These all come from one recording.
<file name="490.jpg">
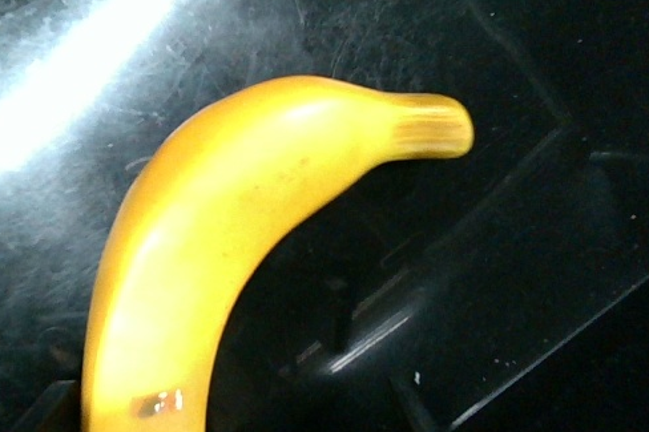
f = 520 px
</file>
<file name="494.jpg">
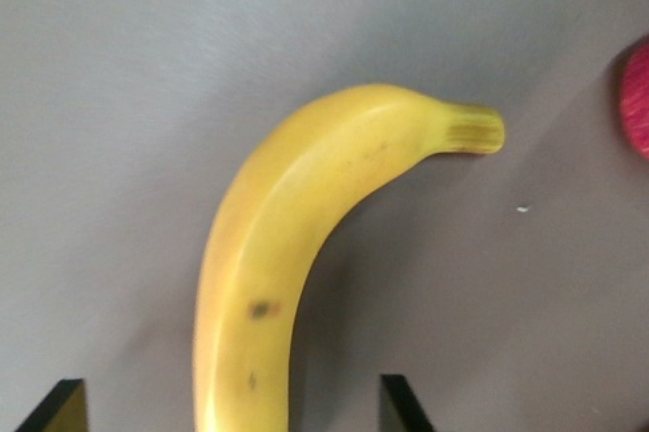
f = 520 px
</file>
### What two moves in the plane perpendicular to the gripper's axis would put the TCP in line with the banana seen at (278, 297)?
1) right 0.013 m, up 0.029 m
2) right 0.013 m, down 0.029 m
1

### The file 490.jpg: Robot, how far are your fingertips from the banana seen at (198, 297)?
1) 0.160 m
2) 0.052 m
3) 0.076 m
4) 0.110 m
2

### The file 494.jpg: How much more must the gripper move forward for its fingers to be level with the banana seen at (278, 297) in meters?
0.006 m.

